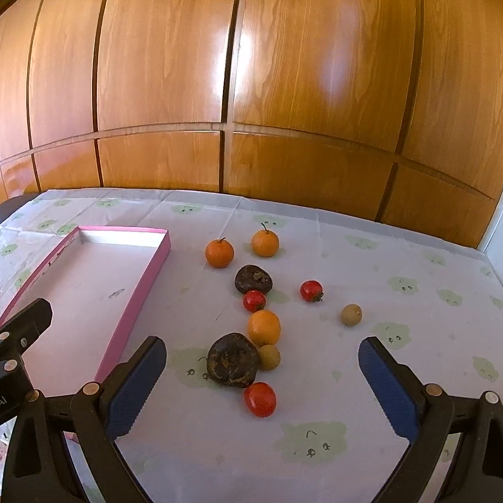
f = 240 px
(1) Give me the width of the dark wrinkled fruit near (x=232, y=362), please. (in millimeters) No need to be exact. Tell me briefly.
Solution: Approximately 47 millimetres.
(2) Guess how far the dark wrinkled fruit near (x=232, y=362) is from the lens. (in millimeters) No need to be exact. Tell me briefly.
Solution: About 199 millimetres from the camera.
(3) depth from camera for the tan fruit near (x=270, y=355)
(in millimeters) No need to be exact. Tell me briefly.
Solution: Estimated at 215 millimetres.
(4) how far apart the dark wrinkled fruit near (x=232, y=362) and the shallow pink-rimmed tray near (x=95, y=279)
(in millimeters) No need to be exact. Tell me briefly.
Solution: ~228 millimetres
